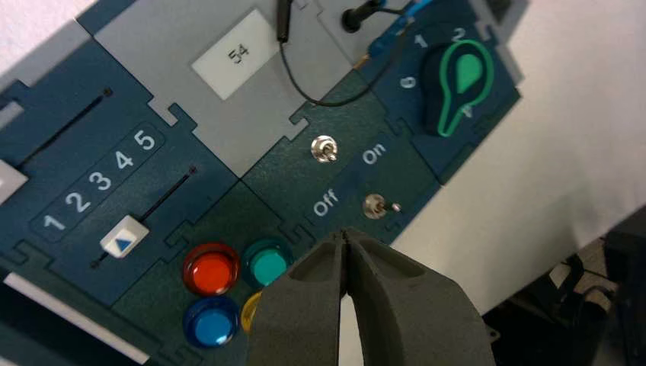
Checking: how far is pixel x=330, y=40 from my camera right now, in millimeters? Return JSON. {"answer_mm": 200}
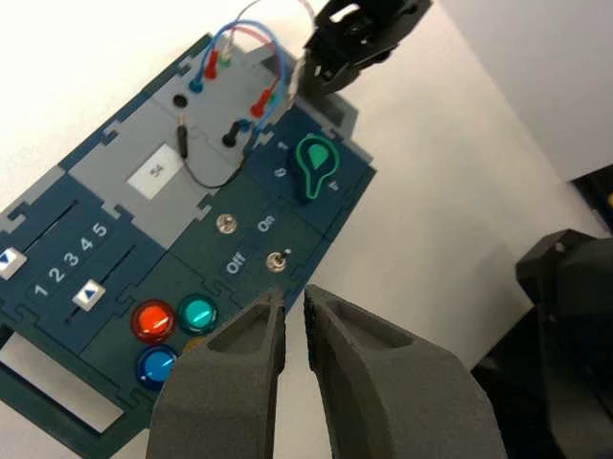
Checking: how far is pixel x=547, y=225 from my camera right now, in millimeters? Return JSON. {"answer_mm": 640}
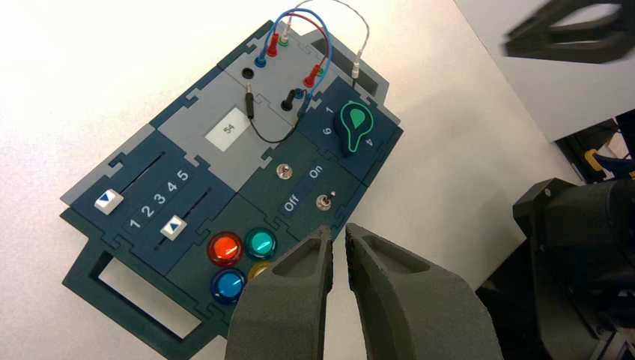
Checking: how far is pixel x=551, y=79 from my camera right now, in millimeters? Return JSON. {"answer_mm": 606}
